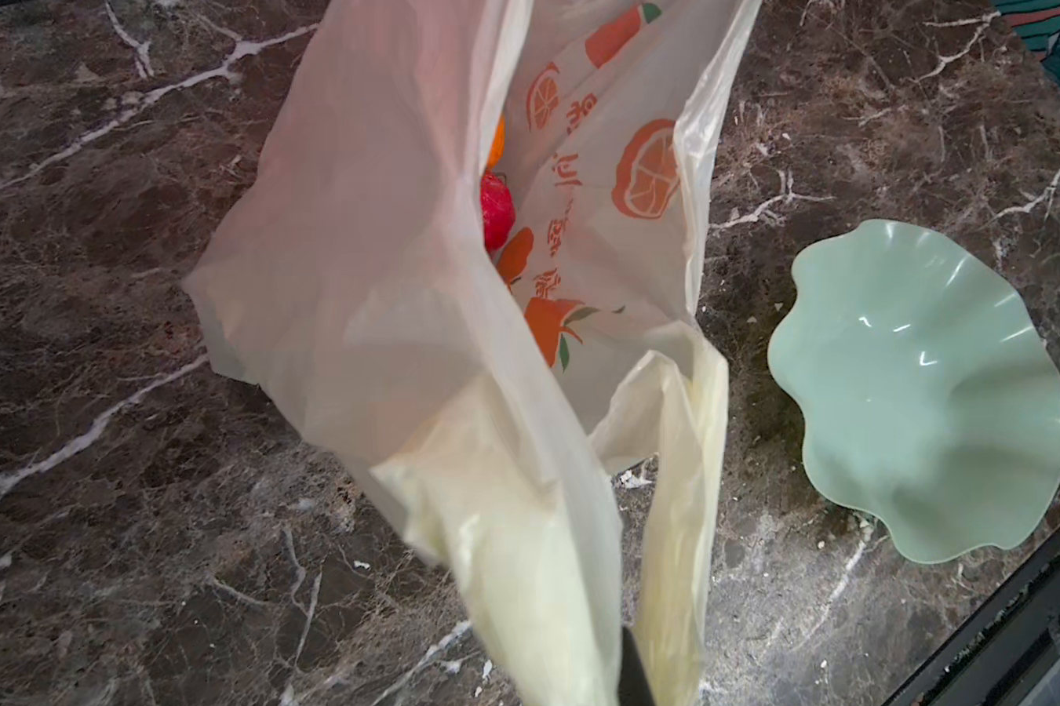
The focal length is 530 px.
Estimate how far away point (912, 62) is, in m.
0.549
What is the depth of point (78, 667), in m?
0.278
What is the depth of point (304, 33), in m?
0.416
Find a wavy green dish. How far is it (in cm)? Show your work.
Pixel: (912, 365)
Edges: (806, 431), (1044, 347)
Span in the image = √((1044 − 806)² + (431 − 347)²) = 252 px
Actual span ≈ 18.7 cm
Depth = focal length × actual span / span in the image = 530 × 18.7 / 252 = 39.3 cm
